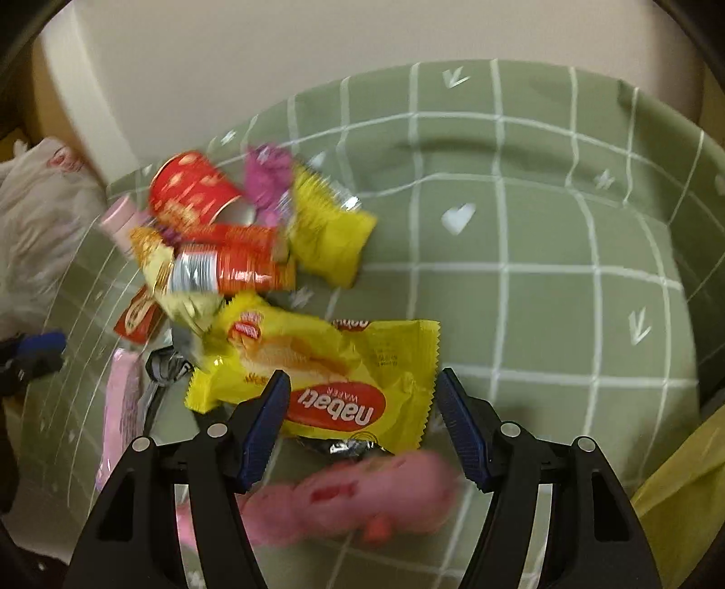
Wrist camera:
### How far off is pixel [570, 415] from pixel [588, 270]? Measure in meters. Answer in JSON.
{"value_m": 0.064}

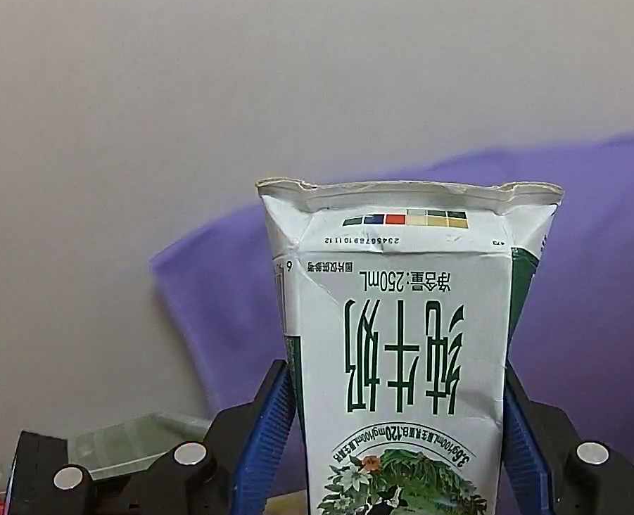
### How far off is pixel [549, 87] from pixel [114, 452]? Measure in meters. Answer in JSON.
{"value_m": 0.683}

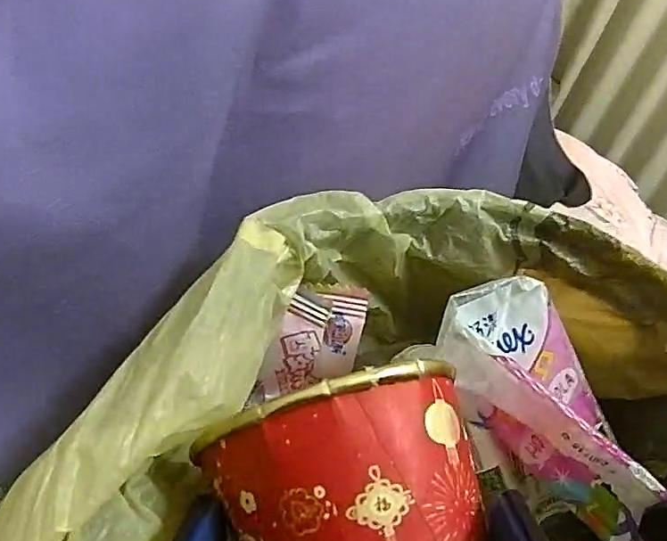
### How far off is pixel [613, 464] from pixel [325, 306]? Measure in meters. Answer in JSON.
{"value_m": 0.091}

